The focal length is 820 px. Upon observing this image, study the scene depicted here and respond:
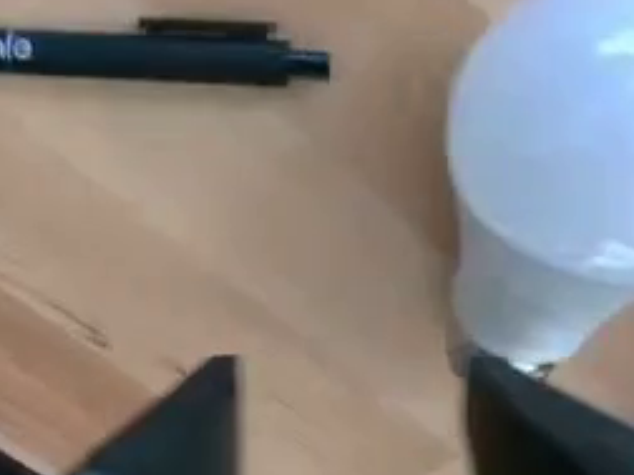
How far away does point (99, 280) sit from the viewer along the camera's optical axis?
0.704 feet

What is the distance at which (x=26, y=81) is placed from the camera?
0.617 ft

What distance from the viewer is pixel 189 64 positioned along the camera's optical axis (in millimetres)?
179

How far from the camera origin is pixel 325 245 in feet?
0.68

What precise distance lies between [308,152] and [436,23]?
0.136 feet

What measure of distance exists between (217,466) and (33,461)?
7.49 inches

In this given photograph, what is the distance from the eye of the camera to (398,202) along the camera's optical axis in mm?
201

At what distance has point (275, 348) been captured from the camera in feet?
0.74

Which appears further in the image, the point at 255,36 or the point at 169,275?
the point at 169,275

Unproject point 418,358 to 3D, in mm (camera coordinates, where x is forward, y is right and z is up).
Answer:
(224, 28, -33)

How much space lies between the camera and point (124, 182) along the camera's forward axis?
20.0 centimetres

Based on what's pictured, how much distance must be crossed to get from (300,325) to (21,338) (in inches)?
3.13

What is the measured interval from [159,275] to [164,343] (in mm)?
22

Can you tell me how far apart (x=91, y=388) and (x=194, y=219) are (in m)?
0.07

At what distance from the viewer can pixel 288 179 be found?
199 mm

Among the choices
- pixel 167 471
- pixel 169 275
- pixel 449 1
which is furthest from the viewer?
pixel 169 275

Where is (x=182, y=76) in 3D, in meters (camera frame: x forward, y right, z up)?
(0.181, -0.030, 0.036)

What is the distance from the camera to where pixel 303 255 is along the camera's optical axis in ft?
0.69

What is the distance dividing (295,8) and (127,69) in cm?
4.0

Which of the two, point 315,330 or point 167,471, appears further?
point 315,330

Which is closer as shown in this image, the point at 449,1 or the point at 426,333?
the point at 449,1

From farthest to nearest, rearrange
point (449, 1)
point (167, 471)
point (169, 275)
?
point (169, 275), point (449, 1), point (167, 471)

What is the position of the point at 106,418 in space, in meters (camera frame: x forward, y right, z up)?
(0.239, -0.063, -0.054)
